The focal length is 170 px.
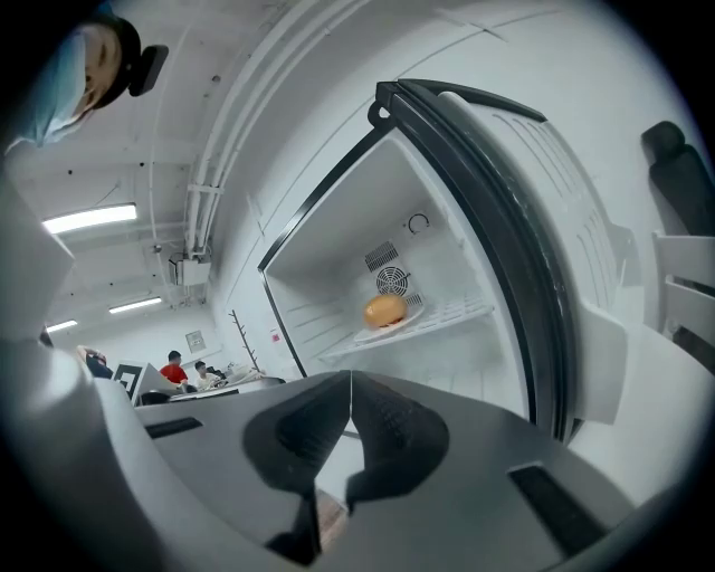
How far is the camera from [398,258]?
0.40 meters

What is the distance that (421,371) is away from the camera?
39.9cm

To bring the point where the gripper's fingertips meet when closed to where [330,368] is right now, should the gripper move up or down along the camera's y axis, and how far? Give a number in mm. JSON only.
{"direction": "down", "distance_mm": 142}

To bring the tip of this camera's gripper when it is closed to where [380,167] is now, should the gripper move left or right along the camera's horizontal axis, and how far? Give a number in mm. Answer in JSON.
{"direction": "right", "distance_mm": 44}

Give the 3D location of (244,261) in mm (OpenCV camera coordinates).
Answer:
(-1360, -320, 1884)

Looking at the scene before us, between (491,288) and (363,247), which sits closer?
(491,288)

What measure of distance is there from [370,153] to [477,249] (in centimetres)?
16.7

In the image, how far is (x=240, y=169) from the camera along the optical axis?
5.333 ft

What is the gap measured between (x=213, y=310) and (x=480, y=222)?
15.765 ft

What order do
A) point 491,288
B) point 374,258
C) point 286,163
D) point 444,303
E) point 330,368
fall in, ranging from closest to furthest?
point 491,288, point 444,303, point 330,368, point 374,258, point 286,163

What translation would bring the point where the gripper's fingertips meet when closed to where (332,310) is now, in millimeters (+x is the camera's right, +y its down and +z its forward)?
(-53, 10, 365)

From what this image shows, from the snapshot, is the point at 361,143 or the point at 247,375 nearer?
the point at 361,143

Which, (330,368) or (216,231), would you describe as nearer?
(330,368)

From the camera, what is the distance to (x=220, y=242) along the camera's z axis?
7.633 ft

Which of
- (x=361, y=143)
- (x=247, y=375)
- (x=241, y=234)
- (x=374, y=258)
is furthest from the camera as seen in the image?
(x=247, y=375)

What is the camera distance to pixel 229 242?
2.10 metres

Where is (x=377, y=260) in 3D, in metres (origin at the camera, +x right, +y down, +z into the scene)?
(0.060, -0.069, 0.429)

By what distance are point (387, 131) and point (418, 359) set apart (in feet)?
1.54

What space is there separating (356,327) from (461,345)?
0.29m

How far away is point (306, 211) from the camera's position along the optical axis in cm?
25.3

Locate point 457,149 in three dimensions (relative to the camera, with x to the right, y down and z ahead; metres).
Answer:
(0.083, -0.111, 0.100)

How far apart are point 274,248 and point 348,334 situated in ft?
0.98

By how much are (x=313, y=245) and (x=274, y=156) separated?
1630 millimetres

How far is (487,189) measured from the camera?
0.10 meters

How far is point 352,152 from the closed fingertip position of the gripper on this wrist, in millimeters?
245

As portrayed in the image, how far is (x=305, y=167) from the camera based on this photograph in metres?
1.12

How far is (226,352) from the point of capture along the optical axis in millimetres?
3530
